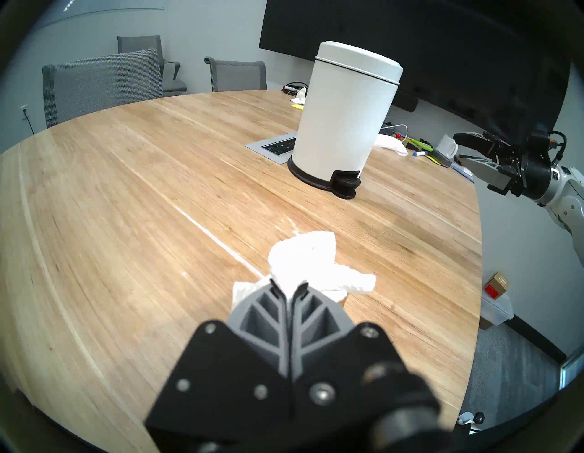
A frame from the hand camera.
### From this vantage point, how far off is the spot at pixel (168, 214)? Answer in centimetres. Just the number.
32.5

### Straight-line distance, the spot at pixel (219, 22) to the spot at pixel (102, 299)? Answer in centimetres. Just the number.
212.3

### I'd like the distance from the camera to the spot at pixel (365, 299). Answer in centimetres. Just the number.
29.1

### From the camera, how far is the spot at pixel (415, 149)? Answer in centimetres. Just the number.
93.4

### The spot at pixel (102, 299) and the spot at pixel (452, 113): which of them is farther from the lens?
spot at pixel (452, 113)

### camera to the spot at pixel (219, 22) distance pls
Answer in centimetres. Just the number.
147.0

